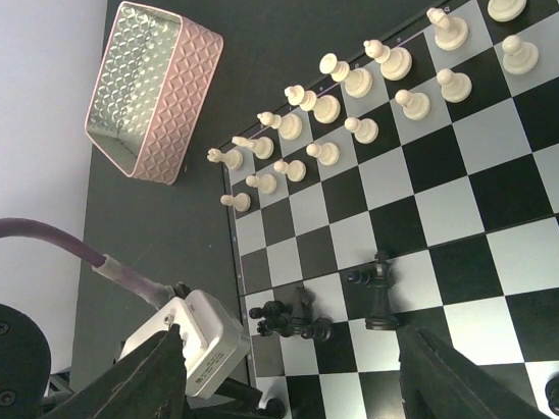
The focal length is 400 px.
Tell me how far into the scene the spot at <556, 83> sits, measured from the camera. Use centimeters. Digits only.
19.0
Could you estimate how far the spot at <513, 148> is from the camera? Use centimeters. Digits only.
19.9
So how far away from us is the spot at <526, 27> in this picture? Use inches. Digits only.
7.9
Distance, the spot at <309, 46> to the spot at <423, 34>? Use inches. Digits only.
4.3
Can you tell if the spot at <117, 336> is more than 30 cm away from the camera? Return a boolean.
true
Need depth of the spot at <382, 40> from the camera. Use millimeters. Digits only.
261
